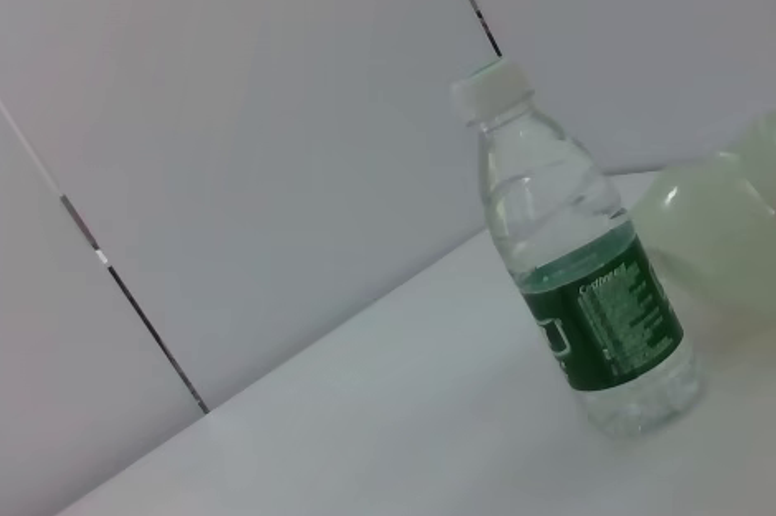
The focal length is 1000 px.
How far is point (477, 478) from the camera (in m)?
0.495
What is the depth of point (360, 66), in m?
0.893
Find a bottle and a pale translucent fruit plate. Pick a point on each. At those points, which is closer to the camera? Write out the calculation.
Bottle: at (557, 218), depth ≈ 42.6 cm
Pale translucent fruit plate: at (707, 215), depth ≈ 59.5 cm
Compare the depths: 42.6 < 59.5
Closer to the camera: bottle
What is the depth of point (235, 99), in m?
0.848
